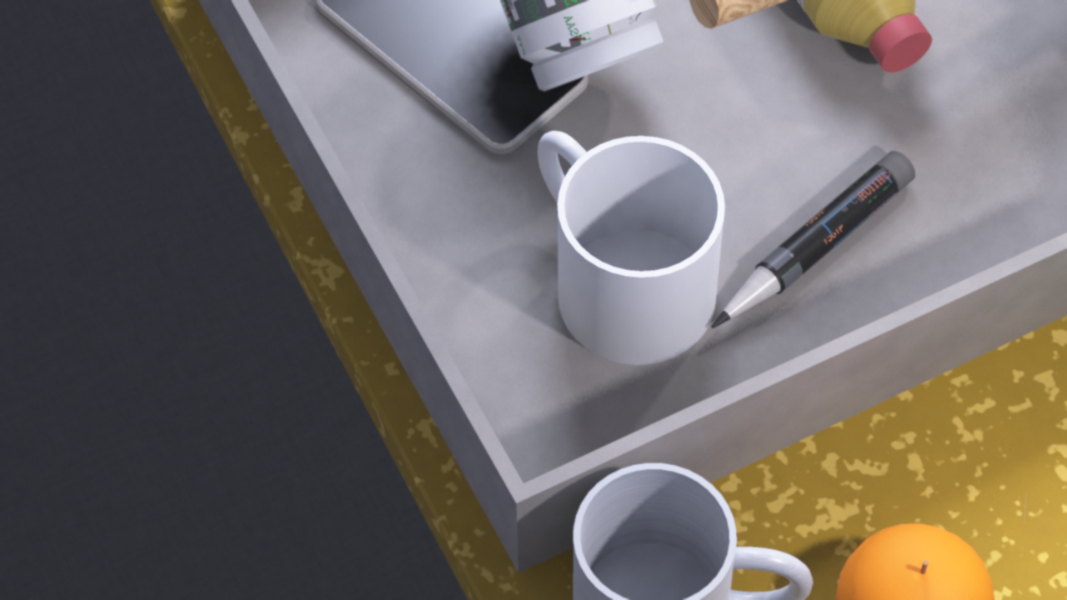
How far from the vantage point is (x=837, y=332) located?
136.3 cm

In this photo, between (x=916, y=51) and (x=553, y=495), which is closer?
(x=553, y=495)

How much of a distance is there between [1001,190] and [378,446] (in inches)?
40.89

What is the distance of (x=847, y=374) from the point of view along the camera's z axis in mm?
1298

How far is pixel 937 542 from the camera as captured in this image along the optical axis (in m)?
1.238

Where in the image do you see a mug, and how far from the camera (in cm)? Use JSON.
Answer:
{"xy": [638, 230], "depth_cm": 139.0}

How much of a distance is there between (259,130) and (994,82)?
387 millimetres

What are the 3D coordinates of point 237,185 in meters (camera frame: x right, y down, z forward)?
(-0.270, -0.105, 2.493)

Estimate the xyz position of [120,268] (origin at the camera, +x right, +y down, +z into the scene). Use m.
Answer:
(-0.370, -0.028, 2.449)

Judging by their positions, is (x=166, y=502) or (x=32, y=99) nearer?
(x=166, y=502)

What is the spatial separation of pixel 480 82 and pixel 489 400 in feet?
0.608

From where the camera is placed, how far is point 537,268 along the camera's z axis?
1.383 m

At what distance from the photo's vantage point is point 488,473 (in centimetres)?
126.8

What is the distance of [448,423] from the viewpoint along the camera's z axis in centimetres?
131.1

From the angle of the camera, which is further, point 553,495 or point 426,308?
point 426,308

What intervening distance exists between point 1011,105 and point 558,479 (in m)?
0.356

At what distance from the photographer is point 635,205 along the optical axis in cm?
137.0

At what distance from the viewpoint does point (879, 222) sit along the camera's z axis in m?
1.395
